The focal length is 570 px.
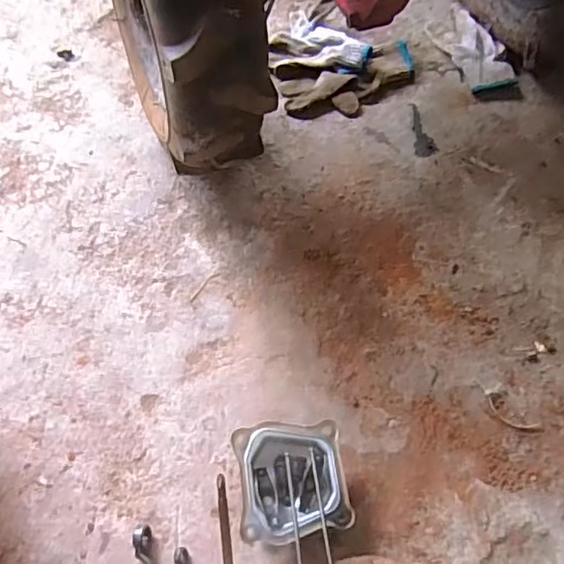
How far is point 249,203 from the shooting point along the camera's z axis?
753 mm

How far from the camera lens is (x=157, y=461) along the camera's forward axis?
23.05 inches

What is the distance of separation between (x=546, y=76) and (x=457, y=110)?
0.449ft

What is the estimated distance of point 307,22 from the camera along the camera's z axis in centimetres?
91.7

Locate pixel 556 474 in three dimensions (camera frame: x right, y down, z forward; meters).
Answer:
(0.296, 0.207, 0.610)

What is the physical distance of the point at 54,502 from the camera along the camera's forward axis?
22.13 inches

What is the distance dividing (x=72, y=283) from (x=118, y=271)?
0.185 ft

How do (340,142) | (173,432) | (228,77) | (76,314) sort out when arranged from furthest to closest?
(340,142) > (76,314) > (173,432) > (228,77)

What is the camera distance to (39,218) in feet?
2.38

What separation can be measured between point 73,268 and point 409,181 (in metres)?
0.46

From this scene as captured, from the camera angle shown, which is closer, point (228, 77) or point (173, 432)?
point (228, 77)

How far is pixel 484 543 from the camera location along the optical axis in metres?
0.56

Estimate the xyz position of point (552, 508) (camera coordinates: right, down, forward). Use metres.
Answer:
(0.283, 0.237, 0.591)

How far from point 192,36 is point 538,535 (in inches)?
23.13

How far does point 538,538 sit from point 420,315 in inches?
10.36

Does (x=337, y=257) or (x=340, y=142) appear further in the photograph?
(x=340, y=142)

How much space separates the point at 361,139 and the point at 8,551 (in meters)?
0.66

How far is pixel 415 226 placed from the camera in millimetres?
749

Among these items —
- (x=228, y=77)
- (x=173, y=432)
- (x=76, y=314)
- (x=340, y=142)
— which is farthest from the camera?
(x=340, y=142)

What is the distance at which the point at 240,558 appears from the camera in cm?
54.6

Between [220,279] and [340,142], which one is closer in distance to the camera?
[220,279]

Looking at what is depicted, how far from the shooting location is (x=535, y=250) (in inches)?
28.81

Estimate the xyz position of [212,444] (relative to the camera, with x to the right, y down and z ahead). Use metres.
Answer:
(-0.073, 0.171, 0.597)
